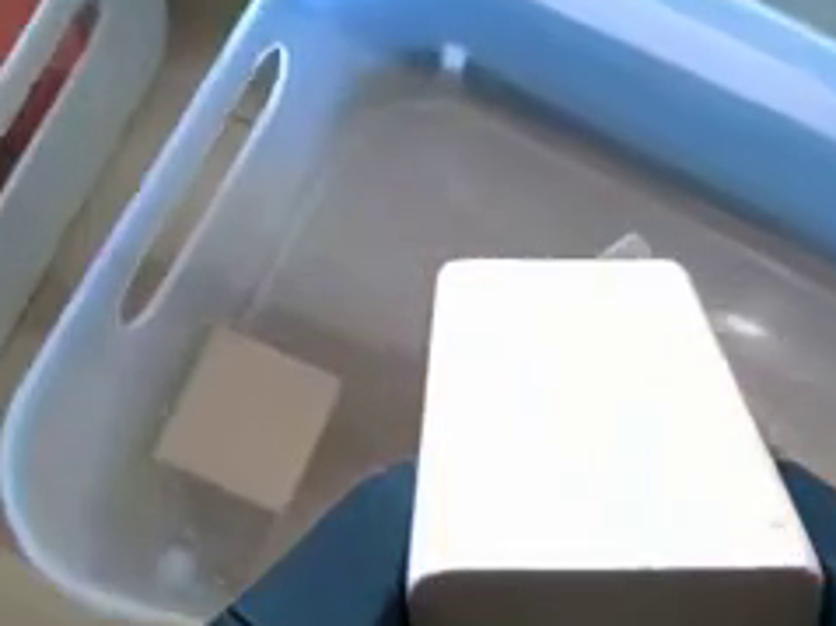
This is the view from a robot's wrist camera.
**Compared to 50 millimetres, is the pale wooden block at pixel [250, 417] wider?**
no

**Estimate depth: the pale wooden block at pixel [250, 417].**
263 millimetres

